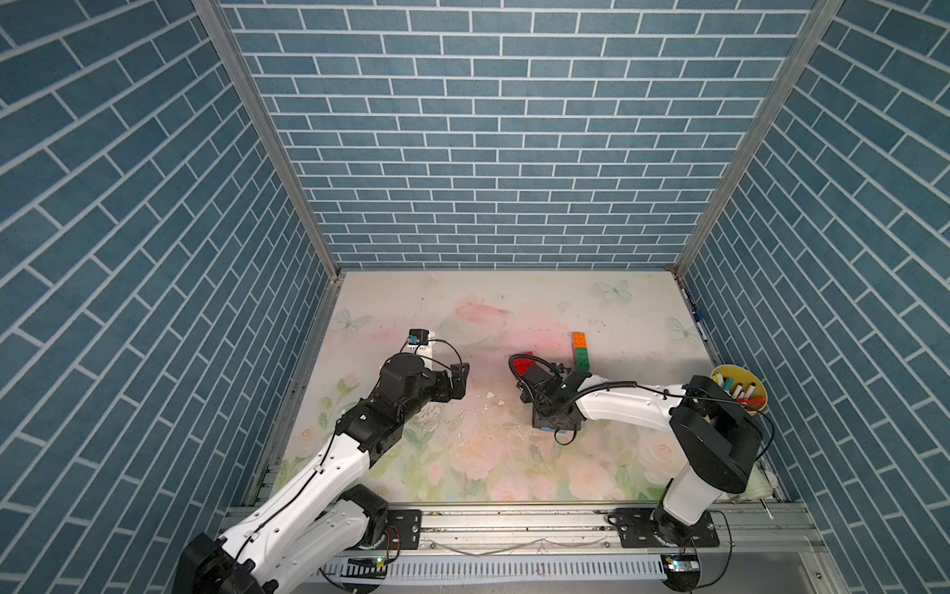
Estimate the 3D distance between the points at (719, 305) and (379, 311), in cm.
101.9
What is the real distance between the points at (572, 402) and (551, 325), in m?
0.485
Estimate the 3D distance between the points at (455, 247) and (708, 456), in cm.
92.4
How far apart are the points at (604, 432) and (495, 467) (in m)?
0.278
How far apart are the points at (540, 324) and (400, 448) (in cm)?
50.8
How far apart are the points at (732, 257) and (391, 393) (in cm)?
96.6
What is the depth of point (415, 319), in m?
1.109
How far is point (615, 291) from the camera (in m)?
1.187
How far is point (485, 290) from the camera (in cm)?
118.8
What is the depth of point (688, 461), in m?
0.486
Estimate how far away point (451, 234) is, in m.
1.164
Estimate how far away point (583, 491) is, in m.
0.807
